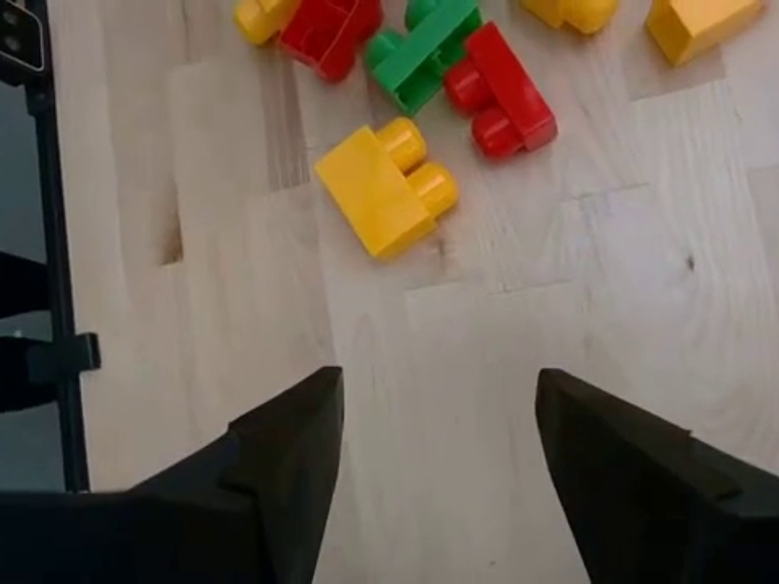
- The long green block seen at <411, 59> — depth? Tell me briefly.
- Close to 27.8 cm.
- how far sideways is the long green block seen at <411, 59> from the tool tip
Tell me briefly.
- 0.3 cm left, more or less.
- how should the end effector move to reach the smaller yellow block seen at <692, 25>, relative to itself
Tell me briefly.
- Should be 12.9 cm right, 9.0 cm up and 18.1 cm forward.
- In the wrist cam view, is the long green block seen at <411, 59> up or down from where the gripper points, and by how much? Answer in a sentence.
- Nudge it 7.6 cm up.
